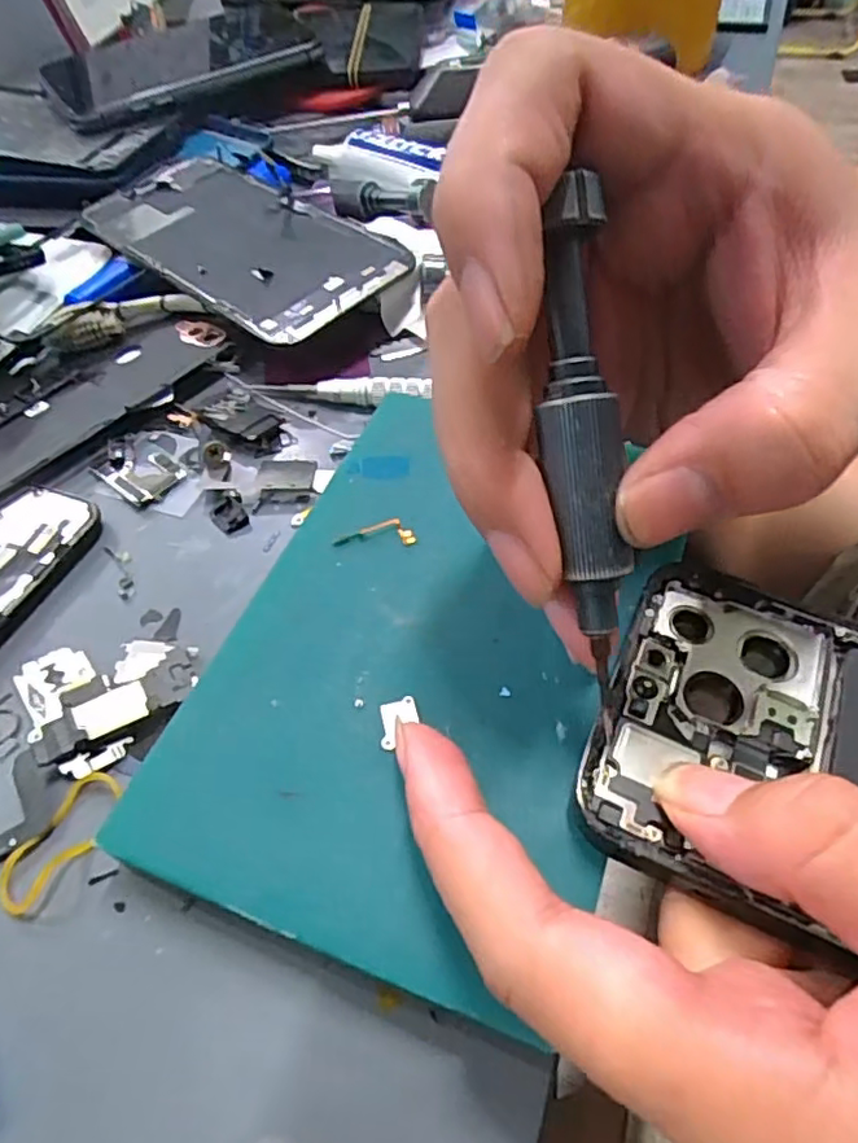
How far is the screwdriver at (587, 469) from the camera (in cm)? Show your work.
Opposite edges: (560, 178), (604, 704)
Real size across the view ≈ 9.9 cm
Apparent size = √((604 − 560)² + (704 − 178)²) = 528 px
Focal length ≈ 720 px
Depth = focal length × real size ÷ apparent size = 720 × 9.9 ÷ 528 = 13.5 cm
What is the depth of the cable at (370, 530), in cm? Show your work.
Opposite edges: (333, 541), (417, 541)
Real size across the view ≈ 2.4 cm
Apparent size = 417 − 333 = 84 px
Depth = focal length × real size ÷ apparent size = 720 × 2.4 ÷ 84 = 20.6 cm
